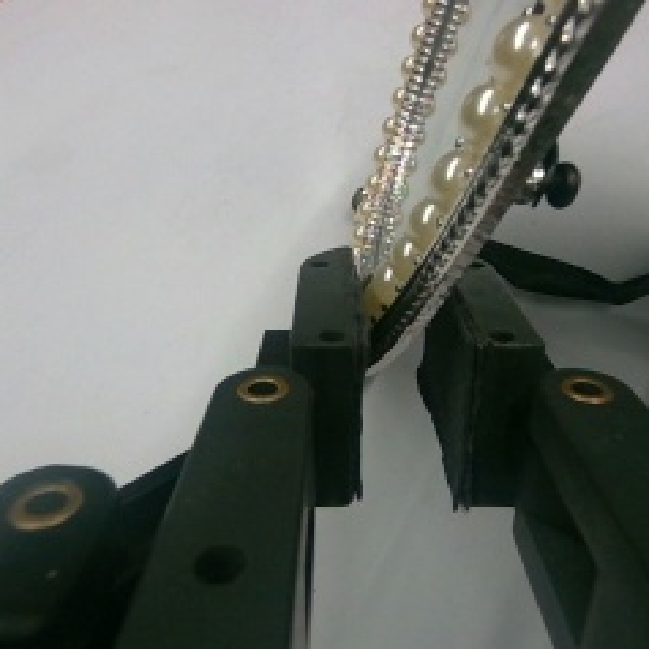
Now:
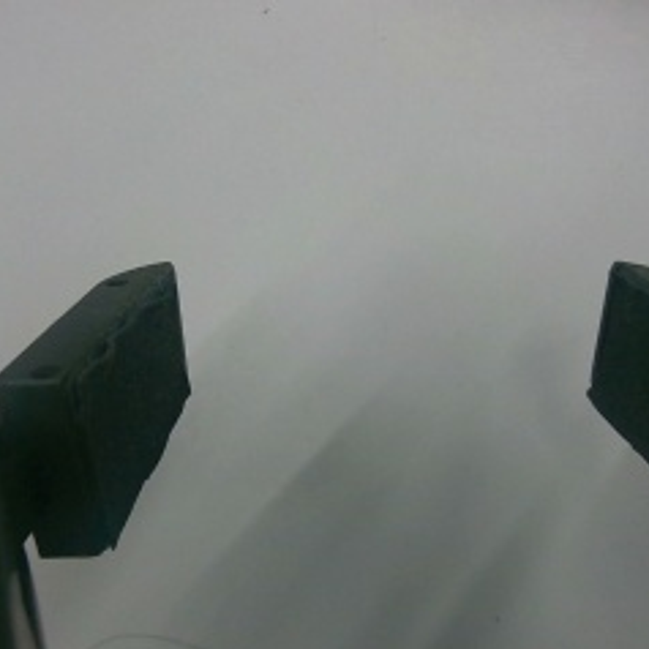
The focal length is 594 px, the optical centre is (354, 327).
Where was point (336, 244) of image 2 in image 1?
out of view
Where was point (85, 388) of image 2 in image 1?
on the gripper
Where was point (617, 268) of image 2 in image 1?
on the gripper
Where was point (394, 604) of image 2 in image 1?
out of view
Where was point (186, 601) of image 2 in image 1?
out of view
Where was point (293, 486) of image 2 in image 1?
out of view
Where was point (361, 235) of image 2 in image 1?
out of view
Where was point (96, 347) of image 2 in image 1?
on the gripper
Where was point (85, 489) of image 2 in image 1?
on the gripper
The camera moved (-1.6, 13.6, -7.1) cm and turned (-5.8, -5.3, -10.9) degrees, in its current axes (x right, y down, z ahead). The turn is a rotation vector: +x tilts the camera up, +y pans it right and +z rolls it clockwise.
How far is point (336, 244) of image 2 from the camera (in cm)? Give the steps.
Match in image 1: out of view, so can't triangulate
Depth by eye ≈ 15.8 cm
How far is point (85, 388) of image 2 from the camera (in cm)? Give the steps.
Match in image 1: it moves with the camera, so can't triangulate
Depth by eye ≈ 7.3 cm
